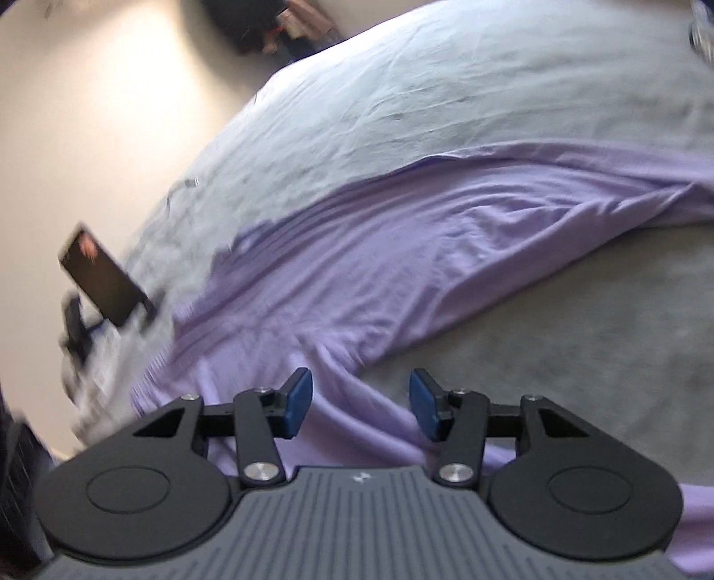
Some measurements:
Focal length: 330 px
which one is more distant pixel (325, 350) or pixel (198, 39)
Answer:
pixel (198, 39)
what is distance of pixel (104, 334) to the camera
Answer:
approx. 568 mm
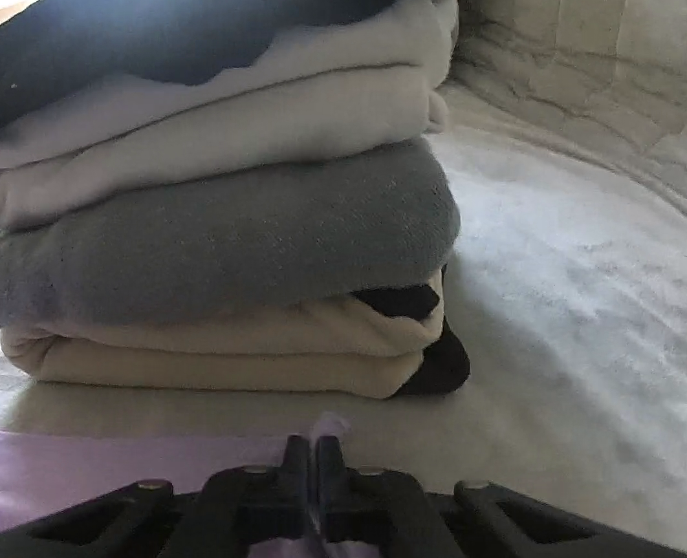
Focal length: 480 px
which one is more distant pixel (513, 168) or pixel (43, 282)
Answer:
pixel (513, 168)
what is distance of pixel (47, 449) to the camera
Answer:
approx. 157 mm
